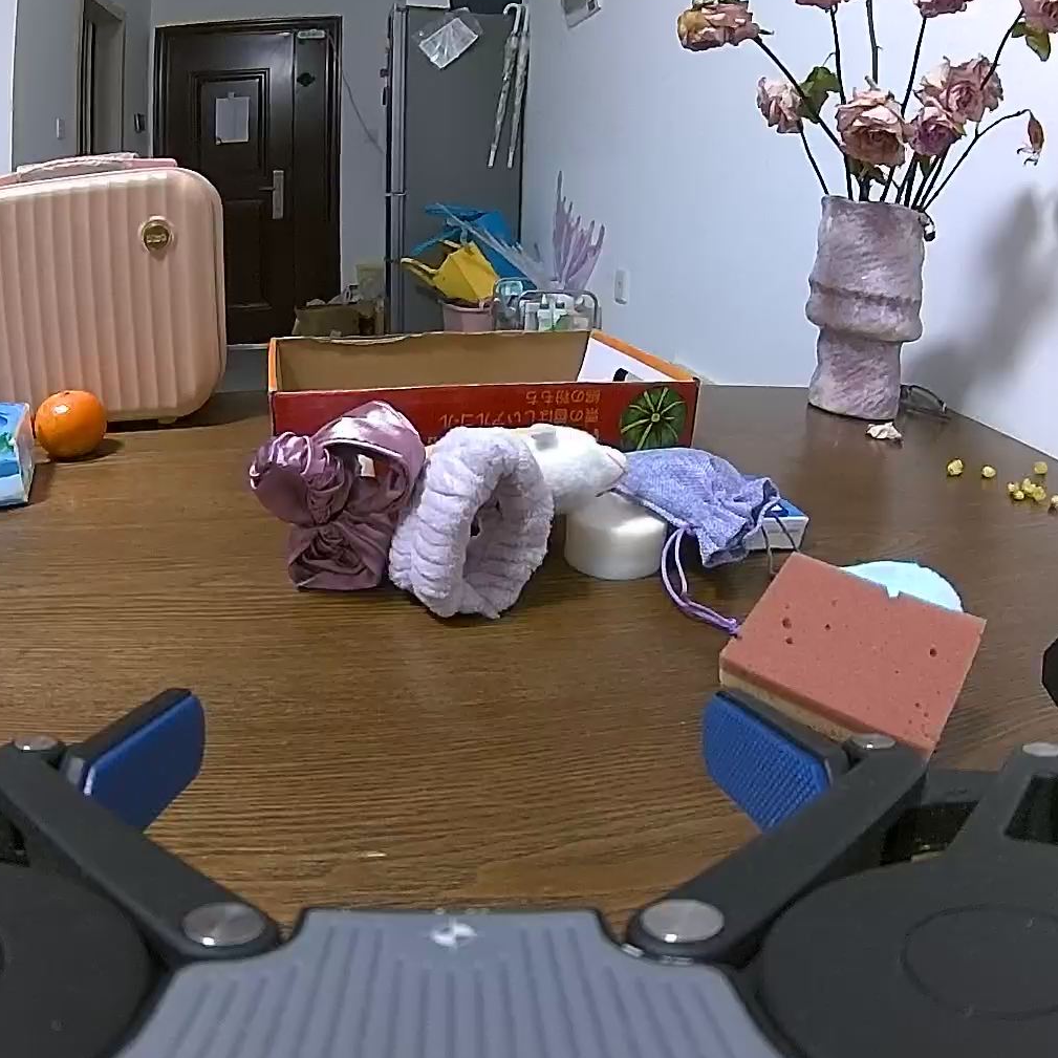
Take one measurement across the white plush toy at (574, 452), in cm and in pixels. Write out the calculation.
Physical span ≈ 4.1 cm
Edge pixels: (561, 425), (595, 496)
Span in pixels = sqrt((595 - 561)^2 + (496 - 425)^2) = 79 px
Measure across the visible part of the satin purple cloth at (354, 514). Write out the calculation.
Physical span ≈ 8.6 cm
Edge pixels: (323, 427), (379, 582)
Span in pixels = sqrt((379 - 323)^2 + (582 - 427)^2) = 165 px
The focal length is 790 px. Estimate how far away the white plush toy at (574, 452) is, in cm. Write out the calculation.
Depth = focal length * physical span / span in pixels = 790 * 4.1 / 79 = 41.0 cm
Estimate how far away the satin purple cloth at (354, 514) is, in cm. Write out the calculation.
Depth = focal length * physical span / span in pixels = 790 * 8.6 / 165 = 41.2 cm
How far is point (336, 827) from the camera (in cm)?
25.1
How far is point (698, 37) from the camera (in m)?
0.550
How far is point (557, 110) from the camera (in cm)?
249.0
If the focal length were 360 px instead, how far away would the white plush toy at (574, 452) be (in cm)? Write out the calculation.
Depth = focal length * physical span / span in pixels = 360 * 4.1 / 79 = 18.7 cm
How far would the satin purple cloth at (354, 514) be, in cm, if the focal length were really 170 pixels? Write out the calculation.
Depth = focal length * physical span / span in pixels = 170 * 8.6 / 165 = 8.9 cm
